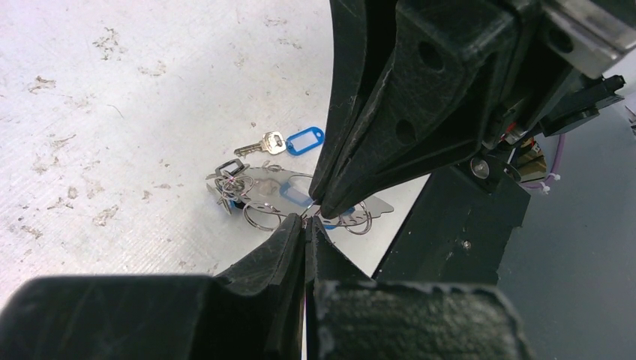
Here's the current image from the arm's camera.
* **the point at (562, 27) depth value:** 6.4 cm
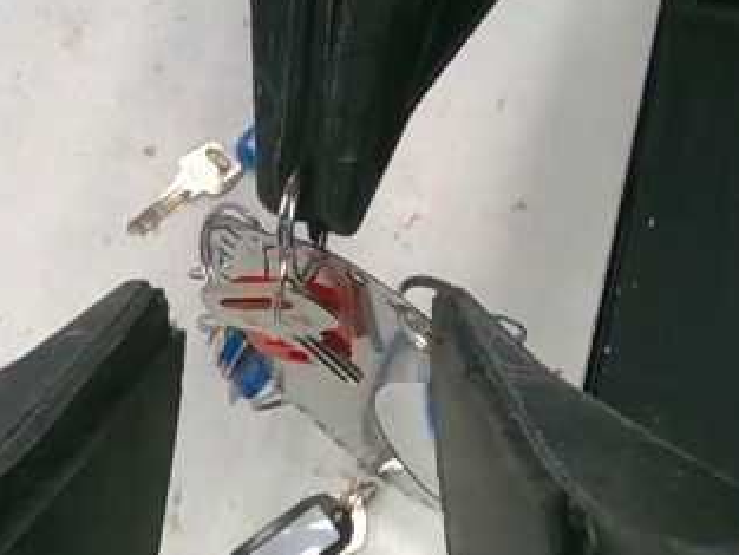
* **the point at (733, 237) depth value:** 40.1 cm
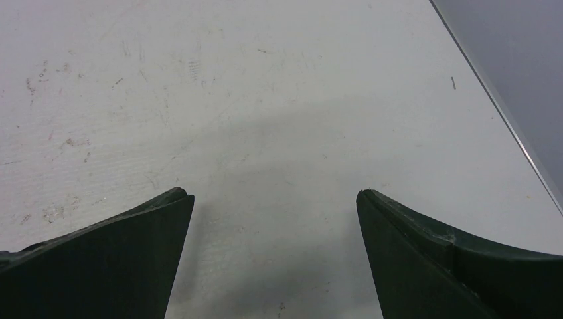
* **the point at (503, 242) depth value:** 19.6 cm
